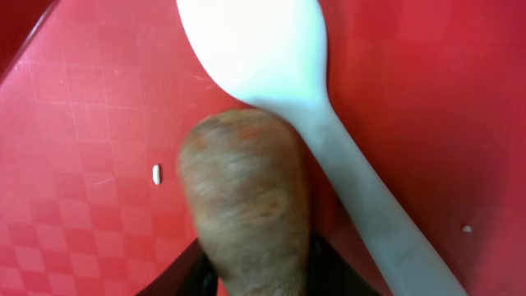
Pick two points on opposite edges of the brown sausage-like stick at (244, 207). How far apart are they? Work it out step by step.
Actual span ≈ 3.2 cm
Edges: (194, 219), (307, 194)
Span in the image = √((307 − 194)² + (219 − 194)²) = 116 px
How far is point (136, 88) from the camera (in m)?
0.087
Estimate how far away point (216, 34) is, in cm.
7.5
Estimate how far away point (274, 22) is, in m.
0.072
